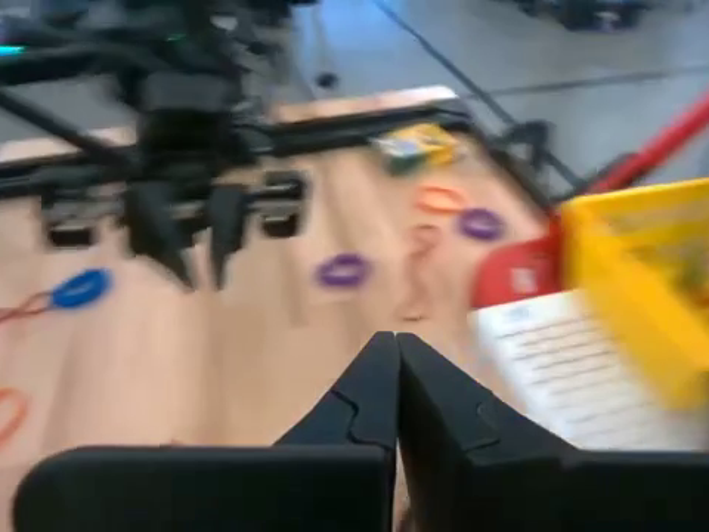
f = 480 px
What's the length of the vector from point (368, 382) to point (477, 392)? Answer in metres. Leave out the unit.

0.017

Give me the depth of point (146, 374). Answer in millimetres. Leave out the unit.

417

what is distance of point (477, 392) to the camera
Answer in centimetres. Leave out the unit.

7.5

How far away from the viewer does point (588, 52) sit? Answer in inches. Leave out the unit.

128.8

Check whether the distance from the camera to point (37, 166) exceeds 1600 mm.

nope

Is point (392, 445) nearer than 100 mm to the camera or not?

yep

